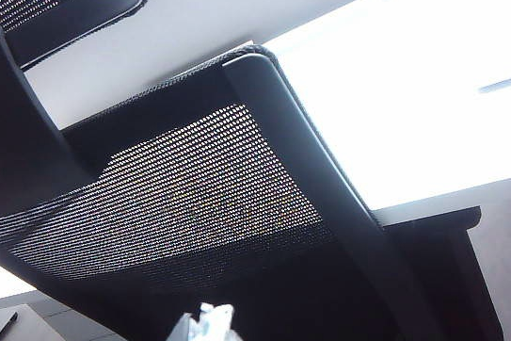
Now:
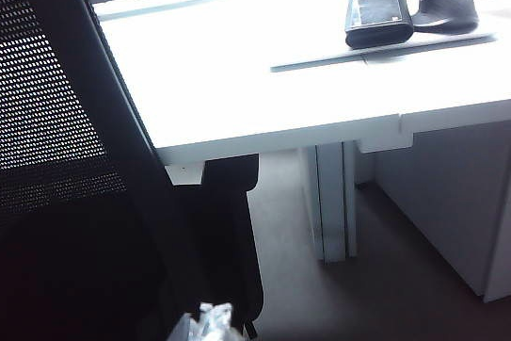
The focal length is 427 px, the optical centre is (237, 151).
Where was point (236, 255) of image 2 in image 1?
[464, 294]
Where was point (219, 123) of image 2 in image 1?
[435, 173]
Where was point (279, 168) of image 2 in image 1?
hidden
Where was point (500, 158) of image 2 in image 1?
out of view
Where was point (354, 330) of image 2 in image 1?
out of view
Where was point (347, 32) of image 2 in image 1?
out of view
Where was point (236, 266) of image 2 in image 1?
[465, 305]
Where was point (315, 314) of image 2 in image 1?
out of view
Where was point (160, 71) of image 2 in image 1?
[346, 112]
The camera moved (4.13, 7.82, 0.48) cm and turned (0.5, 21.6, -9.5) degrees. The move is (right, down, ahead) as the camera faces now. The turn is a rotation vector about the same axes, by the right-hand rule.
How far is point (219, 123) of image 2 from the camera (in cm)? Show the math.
In image 1: (435, 173)
Lens distortion: small
With the camera's turn undone = (435, 173) rotated by (-0.5, -21.6, 9.5) degrees = (256, 191)
Disparity in y = 191 − 123 = 68 px
Pixels from centre = 191 − 151 = 40 px
Depth = (focal length × move down − pixels from centre × move ahead) / disparity = (427 × 7.82 − 40 × 0.48) / 68 = (3339.14 − 19.2) / 68 = 3319.94 / 68 = 48.8 cm
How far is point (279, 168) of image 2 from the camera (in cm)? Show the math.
In image 1: hidden, so can't triangulate
Depth by eye ≈ 181.9 cm
